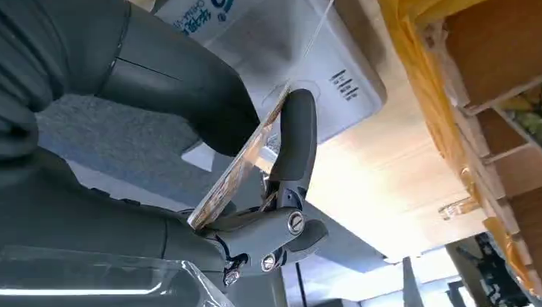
the spot at [185, 6] camera range ... 13.4 cm
the spot at [411, 147] depth from viewpoint ... 28.3 cm
sensor-to-spot at [277, 10] distance ... 13.5 cm
